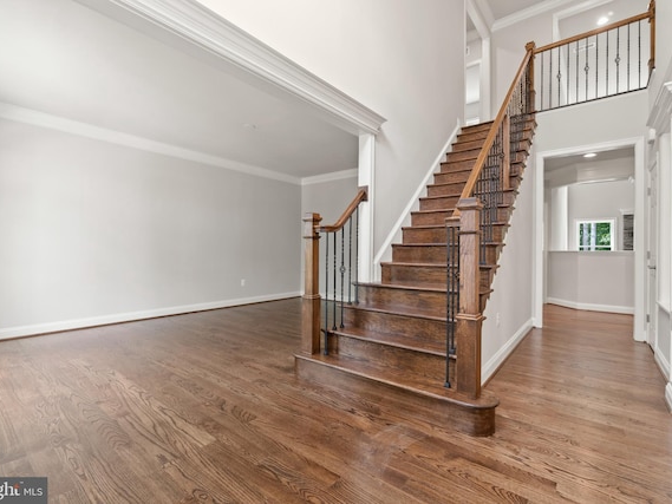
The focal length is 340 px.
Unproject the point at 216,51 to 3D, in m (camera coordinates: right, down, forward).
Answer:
(-0.73, -1.23, 2.10)

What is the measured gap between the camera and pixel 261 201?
22.0 ft

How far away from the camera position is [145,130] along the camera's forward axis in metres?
4.68

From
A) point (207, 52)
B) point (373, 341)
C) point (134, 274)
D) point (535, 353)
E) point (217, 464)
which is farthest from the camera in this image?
point (134, 274)

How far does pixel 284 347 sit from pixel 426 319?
1686 millimetres

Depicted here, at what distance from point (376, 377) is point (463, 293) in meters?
0.85

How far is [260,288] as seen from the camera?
6696mm

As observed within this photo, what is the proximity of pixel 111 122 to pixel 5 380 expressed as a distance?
3142 mm

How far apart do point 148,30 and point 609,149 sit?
4963 mm

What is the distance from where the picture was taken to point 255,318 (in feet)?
16.7

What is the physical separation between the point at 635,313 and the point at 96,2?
543cm

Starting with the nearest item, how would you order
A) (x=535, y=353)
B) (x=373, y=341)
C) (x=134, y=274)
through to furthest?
(x=373, y=341), (x=535, y=353), (x=134, y=274)

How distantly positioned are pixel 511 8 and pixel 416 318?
6.30 m

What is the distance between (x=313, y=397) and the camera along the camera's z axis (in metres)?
2.39

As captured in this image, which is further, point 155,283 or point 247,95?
point 155,283

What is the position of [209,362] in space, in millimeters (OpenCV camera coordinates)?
(-1139, 1005, 3115)

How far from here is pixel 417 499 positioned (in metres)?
1.43

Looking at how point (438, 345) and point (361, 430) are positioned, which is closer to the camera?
point (361, 430)

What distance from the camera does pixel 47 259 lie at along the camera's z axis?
13.8 ft

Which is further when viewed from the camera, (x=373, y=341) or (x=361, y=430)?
(x=373, y=341)

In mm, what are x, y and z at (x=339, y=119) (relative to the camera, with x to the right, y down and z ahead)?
(35, -1179, 3047)

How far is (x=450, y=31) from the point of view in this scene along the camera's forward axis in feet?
16.4

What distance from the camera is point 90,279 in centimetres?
453
